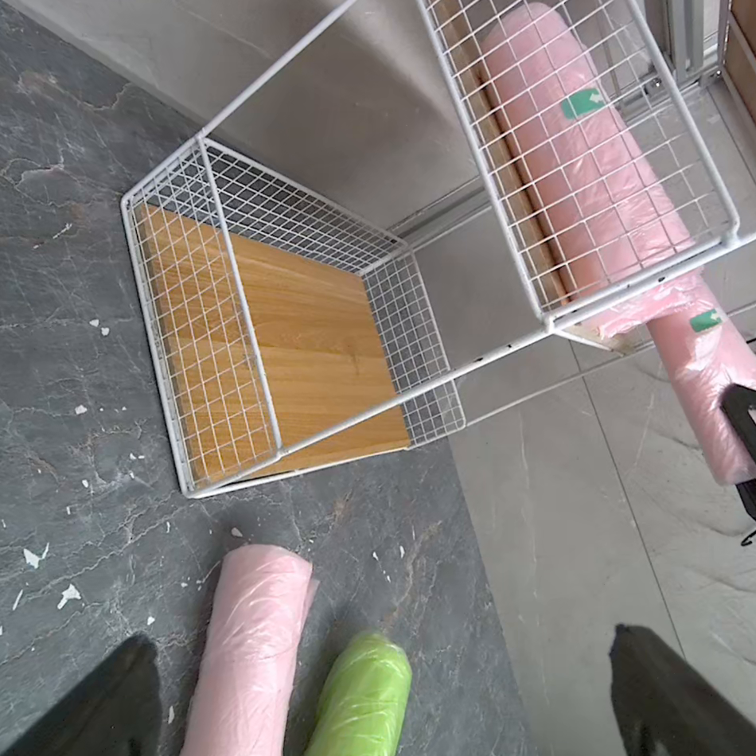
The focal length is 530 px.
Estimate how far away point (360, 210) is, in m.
0.734
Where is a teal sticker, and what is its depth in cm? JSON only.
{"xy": [578, 103], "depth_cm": 24.0}
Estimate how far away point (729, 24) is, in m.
0.401
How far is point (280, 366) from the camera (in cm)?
44.4
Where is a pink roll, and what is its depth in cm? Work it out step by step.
Pixel: (234, 736)
Edges: (194, 695), (286, 711)
Apparent size = sqrt((286 - 194)**2 + (711 - 695)**2) = 93 px
True size ~ 4.9 cm
Distance from the camera = focal length * true size / apparent size = 530 * 4.9 / 93 = 27.9 cm
